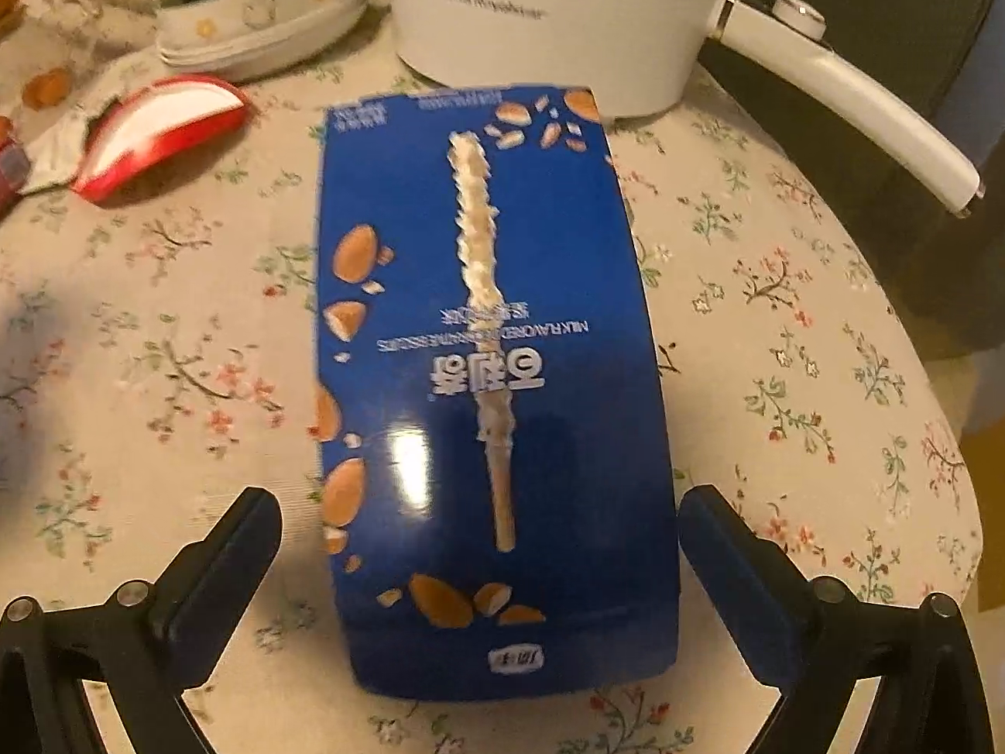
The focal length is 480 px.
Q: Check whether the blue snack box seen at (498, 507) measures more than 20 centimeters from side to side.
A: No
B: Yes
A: A: No
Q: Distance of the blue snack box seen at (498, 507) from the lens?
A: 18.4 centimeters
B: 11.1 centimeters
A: B: 11.1 centimeters
